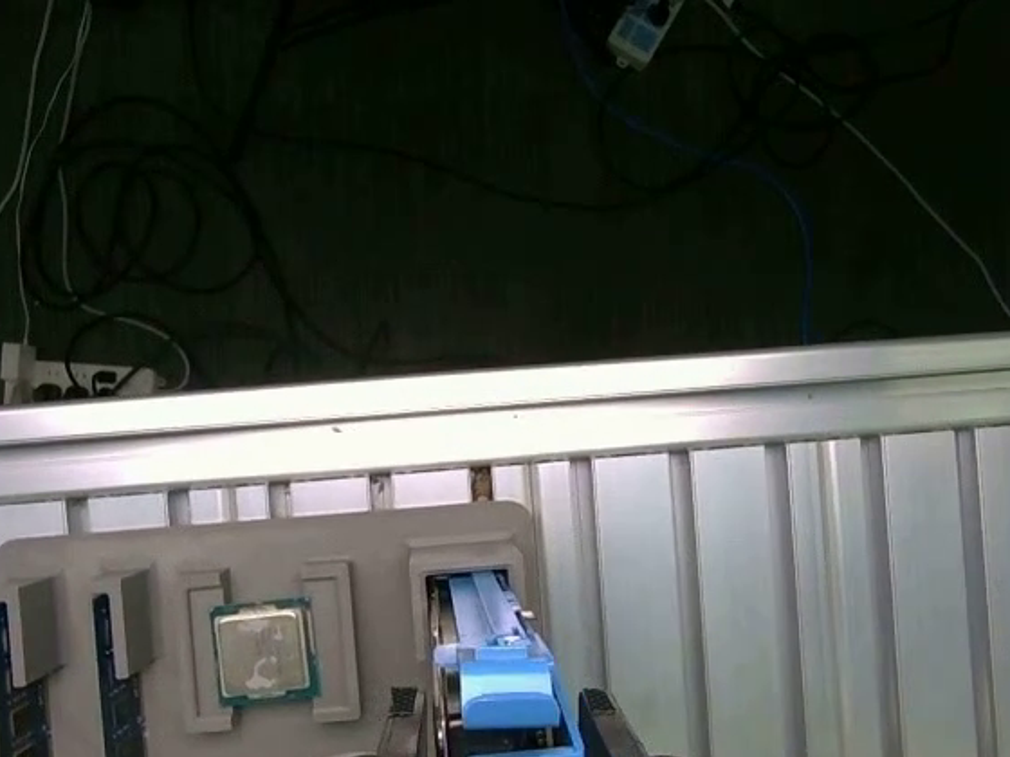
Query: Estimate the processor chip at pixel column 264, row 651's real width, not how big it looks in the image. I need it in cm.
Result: Probably around 4 cm.
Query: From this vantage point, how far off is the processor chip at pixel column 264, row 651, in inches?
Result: I'd estimate 10 in.
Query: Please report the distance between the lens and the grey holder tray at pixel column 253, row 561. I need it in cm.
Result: Depth: 27 cm.
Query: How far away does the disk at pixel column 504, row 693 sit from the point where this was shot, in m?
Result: Roughly 0.13 m.
